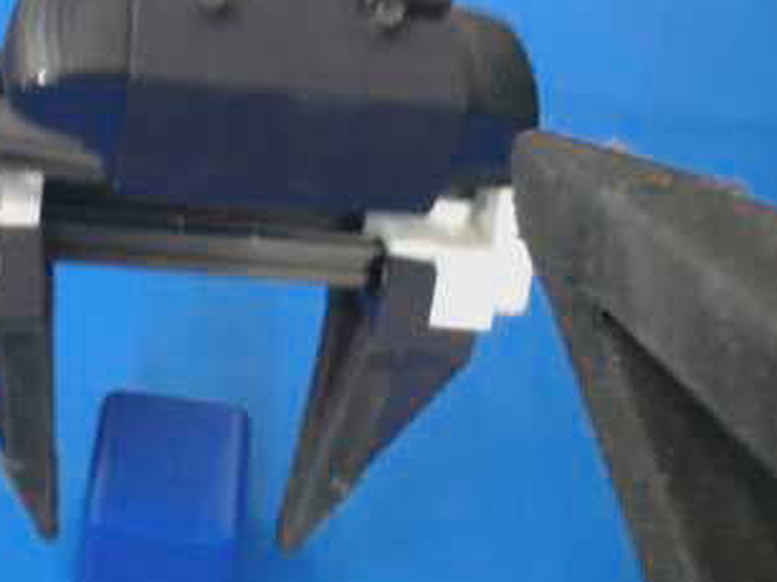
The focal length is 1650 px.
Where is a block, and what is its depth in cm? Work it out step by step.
Pixel: (160, 499)
Endpoints: (86, 496), (244, 518)
Size in pixels = √((244 − 86)² + (518 − 496)²) = 160 px
Real size ≈ 3.8 cm
Distance from the camera = focal length × real size ÷ size in pixels = 1650 × 3.8 ÷ 160 = 39.2 cm
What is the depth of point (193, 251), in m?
0.319
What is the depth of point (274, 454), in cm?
45.3
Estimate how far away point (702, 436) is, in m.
0.119
